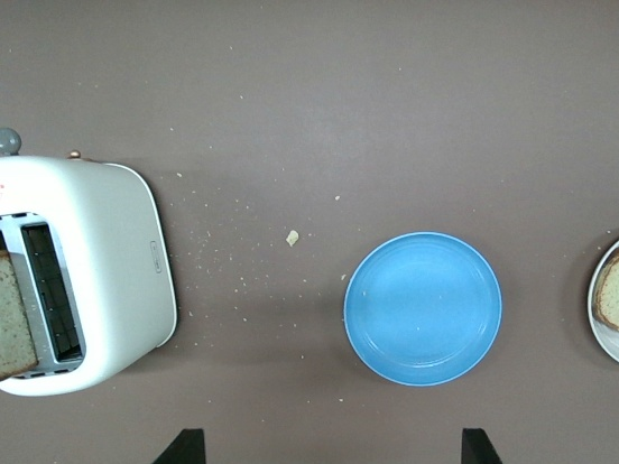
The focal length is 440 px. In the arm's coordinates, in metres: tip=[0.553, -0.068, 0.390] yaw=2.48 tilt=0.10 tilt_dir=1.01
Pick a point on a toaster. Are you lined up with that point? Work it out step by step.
Toaster: pixel (81, 230)
Spot straight below the gripper: (351, 265)
Gap right in the image ~ -0.238 m
Gap up in the image ~ 0.065 m
Image right, in the arm's axes = (cos(yaw), sin(yaw)) = (cos(2.48), sin(2.48)) = (-0.789, 0.614)
Image up, in the arm's axes = (-sin(yaw), cos(yaw)) = (-0.614, -0.789)
Move = gap right * image right + gap up * image up = -0.238 * (-0.789, 0.614) + 0.065 * (-0.614, -0.789) = (0.148, -0.197) m
New position = tip + move = (0.553, -0.068) + (0.148, -0.197) = (0.701, -0.265) m
Distance to move = sqrt(0.148**2 + (-0.197)**2) = 0.246 m
Lined up (within 0.02 m)? 0.246 >= 0.02, so no
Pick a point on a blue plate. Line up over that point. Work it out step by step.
Blue plate: pixel (422, 303)
Spot straight below the gripper: (351, 265)
Gap right in the image ~ 0.090 m
Gap up in the image ~ -0.052 m
Image right, in the arm's axes = (cos(yaw), sin(yaw)) = (cos(2.48), sin(2.48)) = (-0.789, 0.614)
Image up, in the arm's axes = (-sin(yaw), cos(yaw)) = (-0.614, -0.789)
Move = gap right * image right + gap up * image up = 0.090 * (-0.789, 0.614) + (-0.052) * (-0.614, -0.789) = (-0.039, 0.096) m
New position = tip + move = (0.553, -0.068) + (-0.039, 0.096) = (0.514, 0.028) m
Distance to move = sqrt((-0.039)**2 + 0.096**2) = 0.104 m
Lined up already (within 0.02 m)? 0.104 >= 0.02, so no
